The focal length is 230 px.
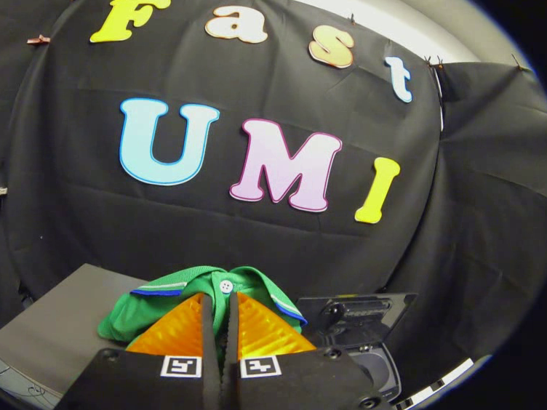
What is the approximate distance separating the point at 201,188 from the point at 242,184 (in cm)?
13.5

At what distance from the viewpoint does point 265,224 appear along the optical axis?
2.712 ft

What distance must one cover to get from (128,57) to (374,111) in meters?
0.951

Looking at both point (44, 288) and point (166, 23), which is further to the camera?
point (44, 288)

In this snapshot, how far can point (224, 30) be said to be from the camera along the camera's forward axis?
1.904 ft

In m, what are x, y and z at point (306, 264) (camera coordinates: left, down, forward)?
(-0.141, 0.276, 0.915)

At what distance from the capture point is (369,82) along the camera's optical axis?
78.2 centimetres

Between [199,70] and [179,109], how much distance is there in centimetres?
16.9

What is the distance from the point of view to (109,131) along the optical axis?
58.0cm

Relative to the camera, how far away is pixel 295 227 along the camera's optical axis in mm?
856

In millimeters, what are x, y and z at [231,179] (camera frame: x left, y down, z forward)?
(135, -96, 748)

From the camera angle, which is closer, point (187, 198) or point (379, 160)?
point (187, 198)

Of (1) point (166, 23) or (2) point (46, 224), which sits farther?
(2) point (46, 224)

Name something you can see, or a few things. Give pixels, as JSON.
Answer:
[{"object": "green shirt", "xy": [161, 308]}, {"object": "washing machine", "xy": [372, 333]}]

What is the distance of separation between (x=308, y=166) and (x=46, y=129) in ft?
3.227

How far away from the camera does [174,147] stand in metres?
0.661

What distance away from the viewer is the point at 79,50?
0.427 meters

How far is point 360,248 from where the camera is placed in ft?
3.146
